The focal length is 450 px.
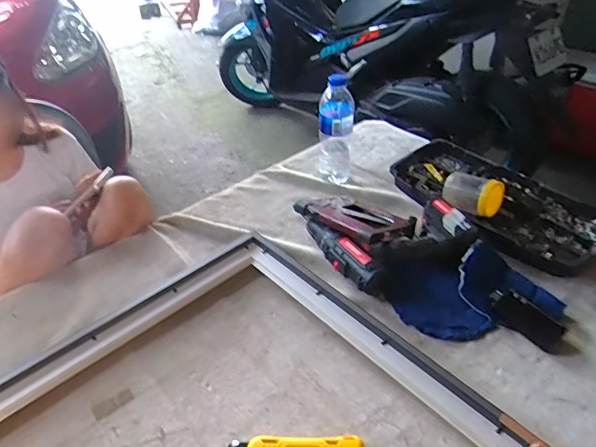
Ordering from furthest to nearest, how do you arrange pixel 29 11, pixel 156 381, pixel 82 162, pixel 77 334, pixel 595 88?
1. pixel 595 88
2. pixel 29 11
3. pixel 82 162
4. pixel 77 334
5. pixel 156 381

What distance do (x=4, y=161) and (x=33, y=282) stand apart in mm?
322

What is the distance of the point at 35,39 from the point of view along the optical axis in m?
1.677

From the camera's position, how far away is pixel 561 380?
581 mm

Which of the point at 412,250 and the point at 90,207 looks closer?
the point at 412,250

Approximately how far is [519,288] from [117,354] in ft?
1.848

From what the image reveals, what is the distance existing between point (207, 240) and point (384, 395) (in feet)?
1.259

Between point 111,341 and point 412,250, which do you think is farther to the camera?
point 412,250

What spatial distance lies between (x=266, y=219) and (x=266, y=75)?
2087 millimetres

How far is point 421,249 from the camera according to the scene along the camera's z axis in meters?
0.705

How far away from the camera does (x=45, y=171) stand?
0.927m

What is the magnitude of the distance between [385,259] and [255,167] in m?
1.804

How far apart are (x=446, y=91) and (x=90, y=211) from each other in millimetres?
1340

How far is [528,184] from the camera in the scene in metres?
0.832

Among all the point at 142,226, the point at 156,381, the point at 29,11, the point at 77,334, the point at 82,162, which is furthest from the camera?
the point at 29,11

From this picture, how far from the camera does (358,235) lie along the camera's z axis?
709mm

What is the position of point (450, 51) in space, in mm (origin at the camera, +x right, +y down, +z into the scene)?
(562, -640, 1721)

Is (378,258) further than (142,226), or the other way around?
(142,226)

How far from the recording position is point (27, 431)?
50.4 centimetres

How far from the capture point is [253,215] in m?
0.833

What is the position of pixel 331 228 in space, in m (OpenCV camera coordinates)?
(0.054, 0.009, 0.739)

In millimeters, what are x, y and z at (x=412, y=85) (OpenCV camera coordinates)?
(432, -525, 1750)

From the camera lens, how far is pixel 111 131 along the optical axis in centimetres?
190.0
